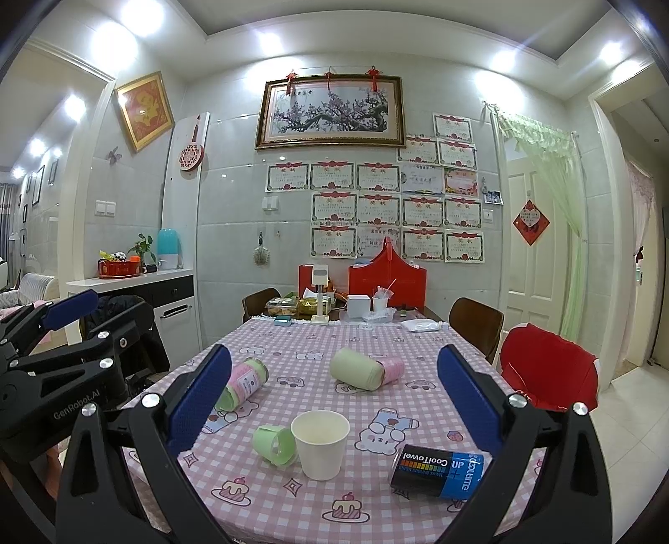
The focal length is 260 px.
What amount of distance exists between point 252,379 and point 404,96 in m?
1.79

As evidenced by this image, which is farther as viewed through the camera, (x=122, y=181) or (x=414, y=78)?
(x=414, y=78)

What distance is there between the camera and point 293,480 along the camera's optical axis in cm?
26.0

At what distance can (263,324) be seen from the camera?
0.96 meters

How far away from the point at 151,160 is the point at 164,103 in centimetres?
49.8

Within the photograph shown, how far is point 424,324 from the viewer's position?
0.93 m

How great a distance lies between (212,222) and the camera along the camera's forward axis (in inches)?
62.34

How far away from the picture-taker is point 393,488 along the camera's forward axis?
0.794 feet

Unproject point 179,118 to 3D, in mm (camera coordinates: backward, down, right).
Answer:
(-1552, -1268, -1253)

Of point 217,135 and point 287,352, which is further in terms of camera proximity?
point 217,135

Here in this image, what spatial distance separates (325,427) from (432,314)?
3.226 feet

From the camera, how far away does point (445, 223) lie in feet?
4.71

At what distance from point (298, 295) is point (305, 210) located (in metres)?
0.51

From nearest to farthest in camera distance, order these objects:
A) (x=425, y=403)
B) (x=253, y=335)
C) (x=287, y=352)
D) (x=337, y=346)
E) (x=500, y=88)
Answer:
(x=425, y=403) → (x=287, y=352) → (x=337, y=346) → (x=253, y=335) → (x=500, y=88)

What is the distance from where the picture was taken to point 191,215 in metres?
1.57

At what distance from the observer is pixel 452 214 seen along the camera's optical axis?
4.684ft

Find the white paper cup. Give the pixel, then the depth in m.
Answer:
[320,444], 0.243 m

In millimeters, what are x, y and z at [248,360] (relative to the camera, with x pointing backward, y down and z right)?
(-504, 183, -176)
